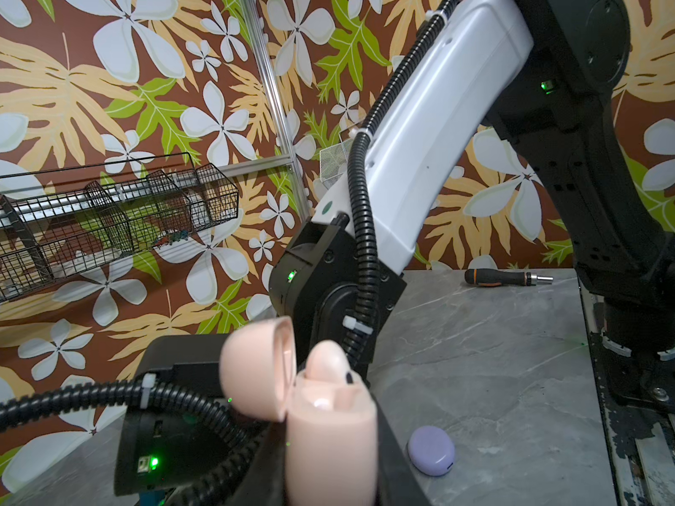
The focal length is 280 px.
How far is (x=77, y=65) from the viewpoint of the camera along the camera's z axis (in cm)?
53.1

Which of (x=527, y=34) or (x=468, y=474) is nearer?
(x=527, y=34)

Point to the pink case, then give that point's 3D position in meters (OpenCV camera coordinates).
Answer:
(330, 433), at (-0.001, 0.033, 0.056)

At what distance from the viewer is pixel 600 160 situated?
0.784ft

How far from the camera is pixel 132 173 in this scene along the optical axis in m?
0.603

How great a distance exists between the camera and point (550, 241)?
0.657m

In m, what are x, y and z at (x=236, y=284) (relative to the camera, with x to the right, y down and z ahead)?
(-0.291, 0.085, 0.803)

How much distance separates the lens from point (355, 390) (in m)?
0.073

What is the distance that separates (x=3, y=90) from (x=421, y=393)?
813 mm

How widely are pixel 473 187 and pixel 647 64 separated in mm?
316

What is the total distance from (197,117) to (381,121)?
0.725 m

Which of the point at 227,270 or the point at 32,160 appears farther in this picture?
the point at 227,270

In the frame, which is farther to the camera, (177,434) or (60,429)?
(60,429)

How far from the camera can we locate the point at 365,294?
145mm

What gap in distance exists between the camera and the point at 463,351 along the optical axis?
0.469 m

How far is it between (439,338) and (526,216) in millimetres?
364

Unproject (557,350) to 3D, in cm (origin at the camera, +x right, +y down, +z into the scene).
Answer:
(31.6, 13.1, 42.5)

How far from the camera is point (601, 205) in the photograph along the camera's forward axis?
0.261 m
